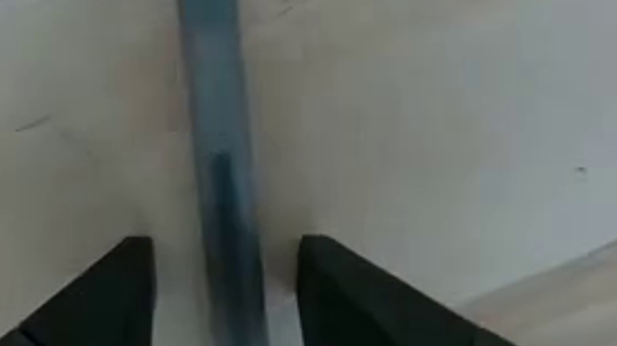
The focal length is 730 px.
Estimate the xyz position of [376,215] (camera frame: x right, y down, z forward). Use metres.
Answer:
(0.009, 0.006, 0.102)

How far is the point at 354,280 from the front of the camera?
0.090 meters

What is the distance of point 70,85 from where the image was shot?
3.47 inches

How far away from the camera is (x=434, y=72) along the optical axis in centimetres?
9.9

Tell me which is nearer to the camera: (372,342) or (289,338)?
(372,342)

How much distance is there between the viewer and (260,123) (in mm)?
95

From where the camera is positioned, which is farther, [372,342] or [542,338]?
[542,338]

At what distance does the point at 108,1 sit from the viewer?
0.285 ft

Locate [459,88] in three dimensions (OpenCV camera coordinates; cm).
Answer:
(1.9, -1.1, 10.0)

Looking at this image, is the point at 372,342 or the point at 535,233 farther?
the point at 535,233

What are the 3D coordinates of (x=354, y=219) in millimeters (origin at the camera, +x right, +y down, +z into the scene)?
(6, 6, 101)

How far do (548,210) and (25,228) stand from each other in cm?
7.1

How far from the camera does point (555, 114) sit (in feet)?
0.343

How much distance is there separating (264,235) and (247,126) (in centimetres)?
1.6

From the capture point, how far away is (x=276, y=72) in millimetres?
94

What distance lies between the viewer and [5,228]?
0.297 feet

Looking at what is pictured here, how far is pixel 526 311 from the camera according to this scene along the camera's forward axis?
0.111 m

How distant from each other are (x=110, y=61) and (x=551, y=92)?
0.058m

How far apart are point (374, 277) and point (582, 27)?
0.044m

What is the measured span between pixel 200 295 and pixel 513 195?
0.045 meters

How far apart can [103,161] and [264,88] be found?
0.023m
